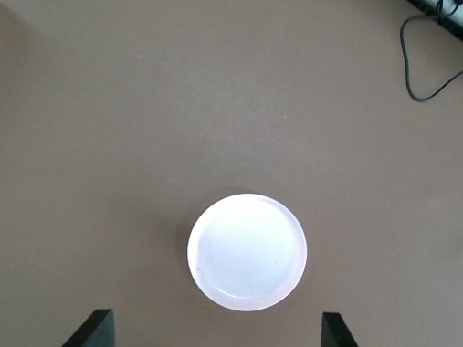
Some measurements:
Query: lateral offset of the pink plate at pixel (247, 251) from the end effector's fingertips. (Unit: mm)
Result: 20 millimeters to the right
Query: fingertips to the pink plate at pixel (247, 251), forward component along the approach axis only? (Unit: mm)
Result: 394 millimeters
